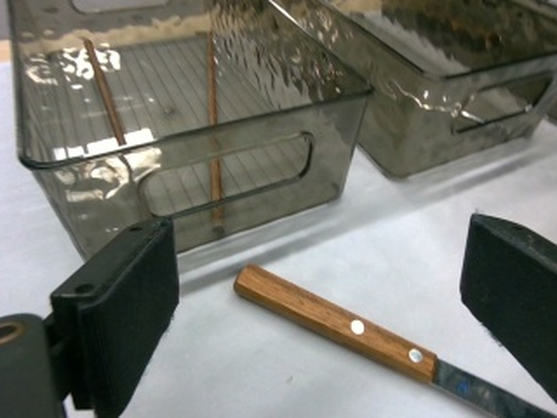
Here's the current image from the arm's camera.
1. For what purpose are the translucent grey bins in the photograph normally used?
Storing and organizing small items
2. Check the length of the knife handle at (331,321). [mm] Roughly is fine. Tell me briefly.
The physical length of the knife handle at (331,321) comes to roughly 97 millimetres.
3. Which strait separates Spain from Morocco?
The Strait of Gibraltar
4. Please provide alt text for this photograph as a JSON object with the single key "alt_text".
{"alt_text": "A wooden-handled utensil with a metal blade lies on a white surface between two black gripper fingers, with two translucent grey bins behind it."}
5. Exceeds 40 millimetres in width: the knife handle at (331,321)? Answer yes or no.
no
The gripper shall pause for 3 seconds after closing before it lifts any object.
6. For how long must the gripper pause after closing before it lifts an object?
The gripper must pause for 3 seconds.
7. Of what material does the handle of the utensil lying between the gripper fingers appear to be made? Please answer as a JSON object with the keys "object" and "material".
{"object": "utensil handle", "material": "wood"}
